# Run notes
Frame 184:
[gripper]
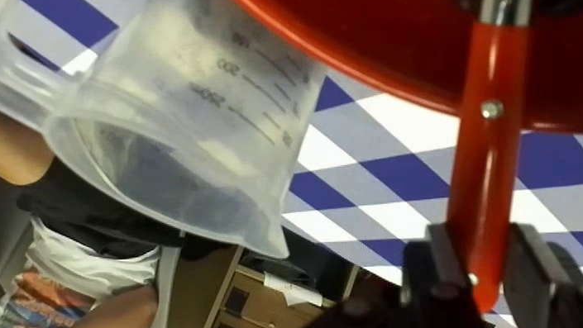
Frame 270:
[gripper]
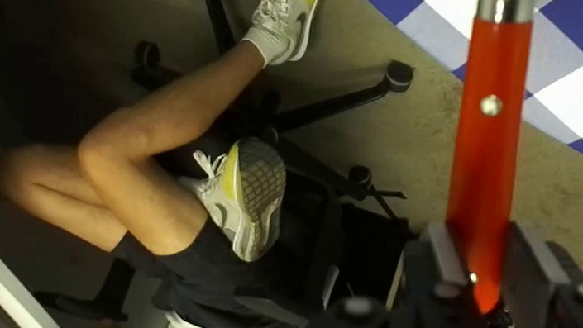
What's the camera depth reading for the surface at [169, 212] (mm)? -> About 1056mm.
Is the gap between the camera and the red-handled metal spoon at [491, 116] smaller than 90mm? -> No.
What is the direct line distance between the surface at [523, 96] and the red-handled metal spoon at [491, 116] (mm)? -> Estimated: 10mm.
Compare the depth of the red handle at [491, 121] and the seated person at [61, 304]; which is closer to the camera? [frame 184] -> Looks like the red handle.
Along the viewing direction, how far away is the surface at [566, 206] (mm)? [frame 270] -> 1581mm or so.
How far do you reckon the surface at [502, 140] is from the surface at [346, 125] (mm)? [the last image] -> Close to 1577mm.
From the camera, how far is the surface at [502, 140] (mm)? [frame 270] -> 147mm or so.
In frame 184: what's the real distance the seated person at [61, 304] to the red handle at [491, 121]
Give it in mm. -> My estimate is 1708mm.
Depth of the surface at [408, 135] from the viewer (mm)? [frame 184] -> 293mm.
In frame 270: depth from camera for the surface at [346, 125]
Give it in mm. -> 1717mm or so.
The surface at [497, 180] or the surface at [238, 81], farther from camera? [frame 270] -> The surface at [238, 81].
